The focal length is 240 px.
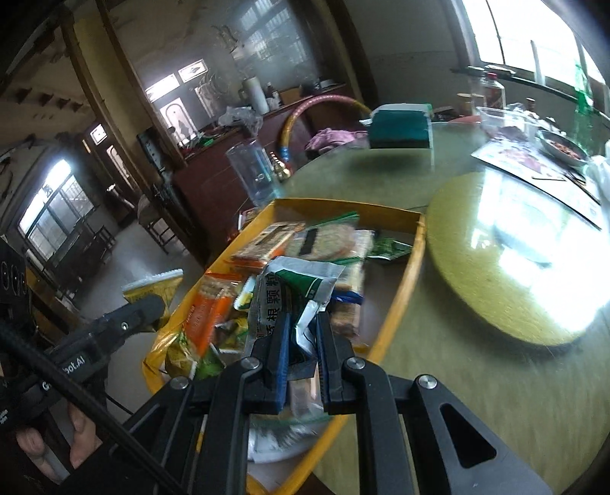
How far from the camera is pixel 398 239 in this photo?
265 millimetres

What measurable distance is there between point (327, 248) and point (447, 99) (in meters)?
1.698

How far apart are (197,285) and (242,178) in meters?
0.306

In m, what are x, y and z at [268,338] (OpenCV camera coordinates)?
(-0.014, 0.035, 0.095)

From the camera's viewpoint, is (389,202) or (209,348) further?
(389,202)

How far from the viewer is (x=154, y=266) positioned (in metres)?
2.142

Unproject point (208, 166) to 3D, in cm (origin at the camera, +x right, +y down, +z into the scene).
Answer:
(-49.9, -48.4, 111.8)

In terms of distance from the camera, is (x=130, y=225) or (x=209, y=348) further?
(x=130, y=225)

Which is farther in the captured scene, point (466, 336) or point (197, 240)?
point (197, 240)

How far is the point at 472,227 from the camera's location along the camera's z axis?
25.4cm

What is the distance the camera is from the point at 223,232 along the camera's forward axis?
4.230ft

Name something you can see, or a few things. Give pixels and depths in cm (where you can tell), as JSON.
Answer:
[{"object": "flat clear-wrapped biscuit pack", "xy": [327, 239]}, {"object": "shallow yellow rectangular tray", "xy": [403, 281], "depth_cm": 18.3}, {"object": "raised green turntable disc", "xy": [507, 259]}]

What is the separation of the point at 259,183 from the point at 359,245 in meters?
0.340

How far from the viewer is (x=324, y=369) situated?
0.079 meters

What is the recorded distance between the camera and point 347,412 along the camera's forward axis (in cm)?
6.6

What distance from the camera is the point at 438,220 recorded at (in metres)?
0.286

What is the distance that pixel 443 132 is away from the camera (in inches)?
18.10

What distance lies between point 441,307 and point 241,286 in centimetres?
22.6
